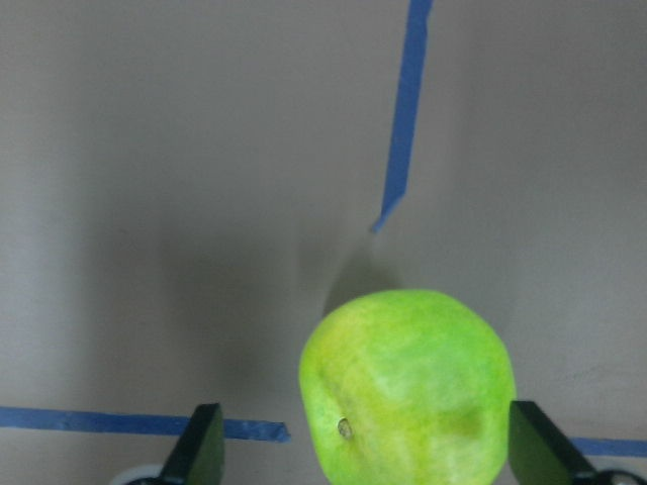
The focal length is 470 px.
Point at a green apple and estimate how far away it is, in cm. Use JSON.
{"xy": [407, 379], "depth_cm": 15.3}
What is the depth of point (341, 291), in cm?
21.5
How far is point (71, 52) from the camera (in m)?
0.19
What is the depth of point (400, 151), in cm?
20.6
